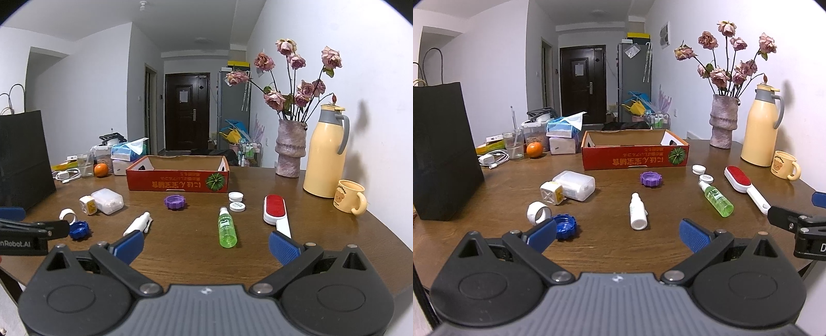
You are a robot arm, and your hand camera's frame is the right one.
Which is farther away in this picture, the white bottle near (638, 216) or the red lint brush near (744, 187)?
The red lint brush is the farther one.
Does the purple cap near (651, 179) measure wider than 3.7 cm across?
yes
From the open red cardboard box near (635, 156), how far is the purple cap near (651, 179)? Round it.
~10 cm
